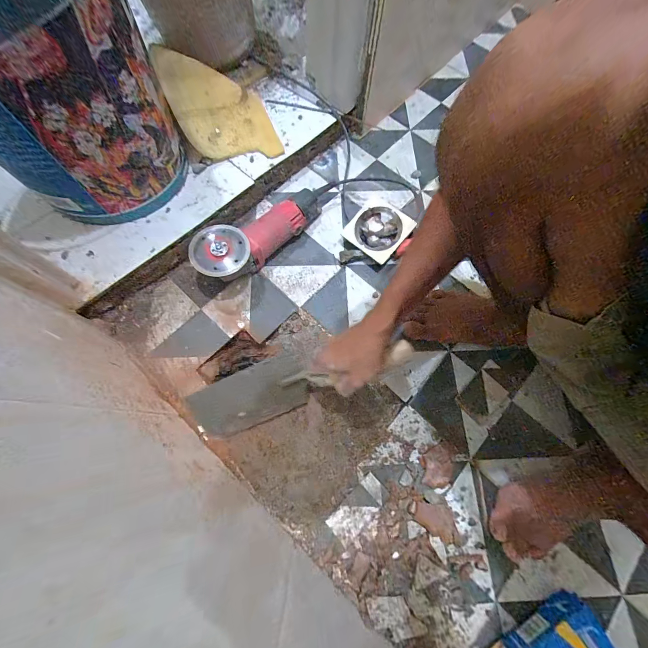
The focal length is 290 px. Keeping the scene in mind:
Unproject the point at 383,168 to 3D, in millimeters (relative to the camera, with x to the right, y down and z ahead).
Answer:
(134, -347, 657)

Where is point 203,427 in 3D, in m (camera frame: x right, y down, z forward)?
(-0.193, 0.165, 0.471)

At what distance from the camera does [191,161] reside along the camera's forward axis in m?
0.55

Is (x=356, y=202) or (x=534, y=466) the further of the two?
(x=356, y=202)

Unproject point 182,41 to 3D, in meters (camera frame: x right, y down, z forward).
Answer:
(-0.340, -0.679, 0.706)

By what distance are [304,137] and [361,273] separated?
12.18 inches

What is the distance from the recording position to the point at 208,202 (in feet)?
1.78

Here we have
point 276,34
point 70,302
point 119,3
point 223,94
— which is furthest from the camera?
point 276,34

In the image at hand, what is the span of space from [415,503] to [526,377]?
0.28 m

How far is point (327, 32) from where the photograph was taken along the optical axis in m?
0.57

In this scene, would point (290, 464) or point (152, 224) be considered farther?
point (152, 224)

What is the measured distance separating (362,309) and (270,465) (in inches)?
11.99

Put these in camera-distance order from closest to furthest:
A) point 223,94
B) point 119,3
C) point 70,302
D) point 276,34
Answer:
point 119,3 < point 70,302 < point 223,94 < point 276,34

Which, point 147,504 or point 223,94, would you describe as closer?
point 147,504

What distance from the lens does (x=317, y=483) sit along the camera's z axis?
45.2 cm

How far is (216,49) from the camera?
0.76 m

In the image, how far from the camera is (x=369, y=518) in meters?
0.42

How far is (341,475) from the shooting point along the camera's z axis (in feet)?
1.48

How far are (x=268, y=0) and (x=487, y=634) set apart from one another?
1.35 m

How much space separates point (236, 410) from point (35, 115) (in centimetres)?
44.3

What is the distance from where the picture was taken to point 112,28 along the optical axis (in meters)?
0.34

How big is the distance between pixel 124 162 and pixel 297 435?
19.18 inches

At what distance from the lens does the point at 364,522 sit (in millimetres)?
423
